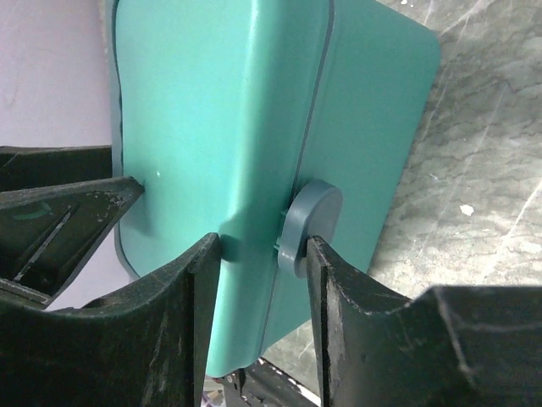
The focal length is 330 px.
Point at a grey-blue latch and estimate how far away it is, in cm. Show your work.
Position in the image: (313, 214)
Endpoints: (288, 272), (328, 183)
Apparent span = √((328 - 288)² + (272 - 183)²) = 98 px
Physical span ≈ 4.4 cm
Depth = focal length · physical span / apparent span = 330 · 4.4 / 98 = 14.8 cm
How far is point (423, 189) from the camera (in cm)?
23.5
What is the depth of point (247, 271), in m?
0.156
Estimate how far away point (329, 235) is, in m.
0.165
